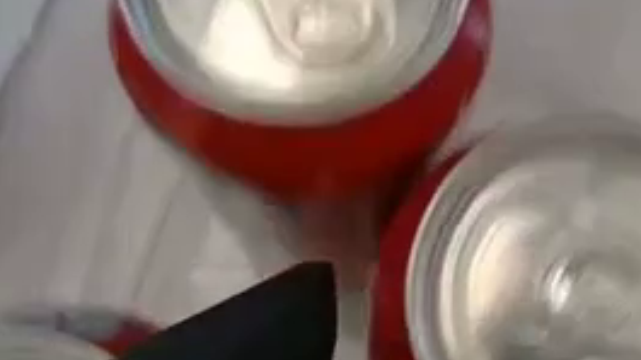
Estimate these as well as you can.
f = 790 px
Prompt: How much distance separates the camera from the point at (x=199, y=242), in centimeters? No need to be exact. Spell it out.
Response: twenty-four centimetres

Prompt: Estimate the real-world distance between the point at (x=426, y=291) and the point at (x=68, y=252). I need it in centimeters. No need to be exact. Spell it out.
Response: sixteen centimetres

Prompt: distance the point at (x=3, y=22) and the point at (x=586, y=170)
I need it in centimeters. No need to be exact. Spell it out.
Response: twenty-one centimetres

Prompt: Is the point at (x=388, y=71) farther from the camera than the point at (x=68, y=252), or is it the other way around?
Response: the point at (x=68, y=252)

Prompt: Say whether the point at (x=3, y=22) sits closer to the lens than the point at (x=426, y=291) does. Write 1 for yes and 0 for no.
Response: 0

